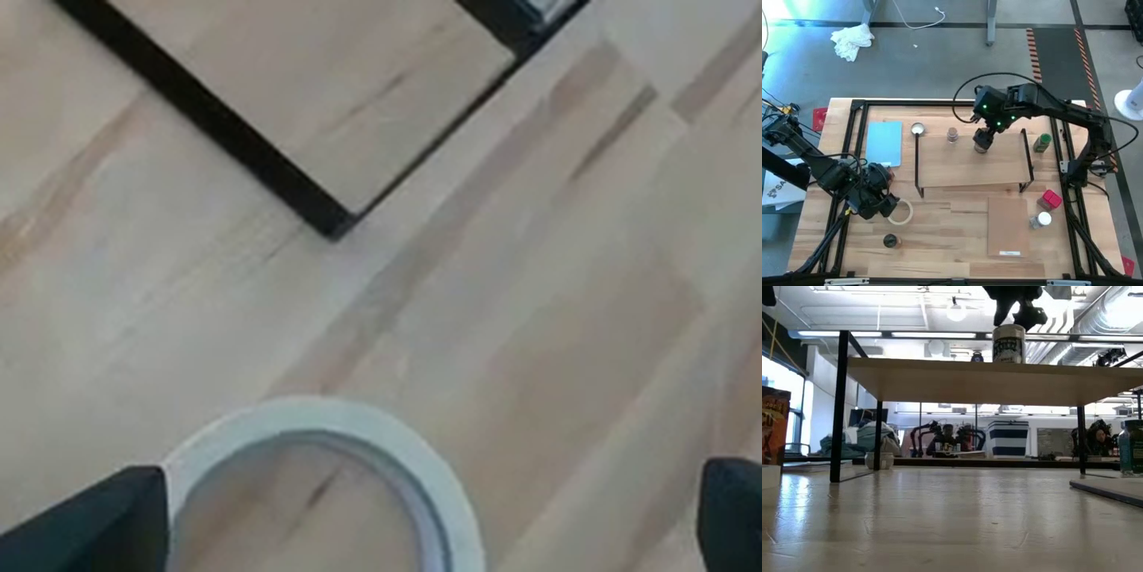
further back: the surface at (563,69) or the surface at (136,225): The surface at (563,69).
farther target (the surface at (160,222), the surface at (751,160)): The surface at (751,160).
the surface at (313,269) depth (from camera): 0.287 m.
depth of the surface at (1,36): 0.273 m.
